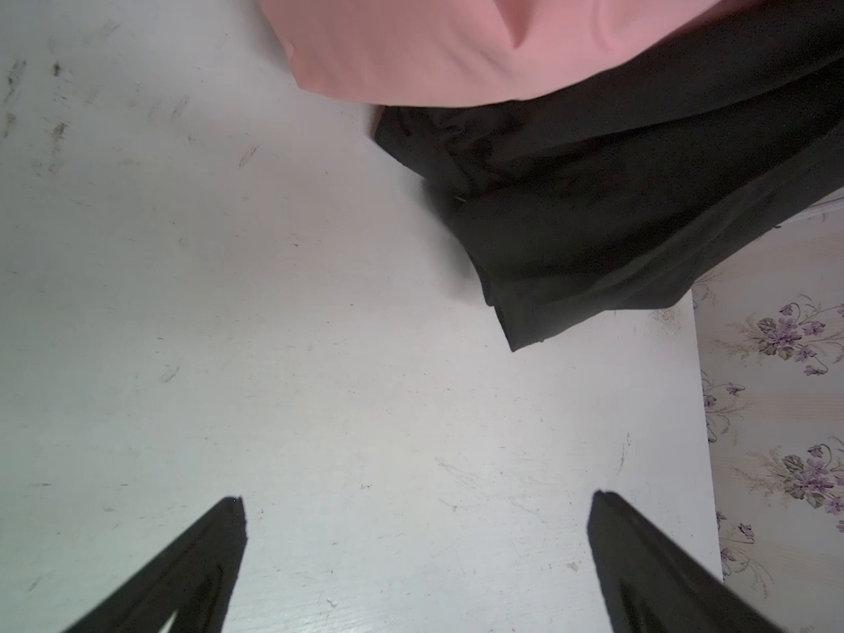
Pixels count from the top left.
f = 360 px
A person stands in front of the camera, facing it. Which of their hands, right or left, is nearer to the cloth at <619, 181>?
left

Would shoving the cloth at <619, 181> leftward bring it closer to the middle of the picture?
yes

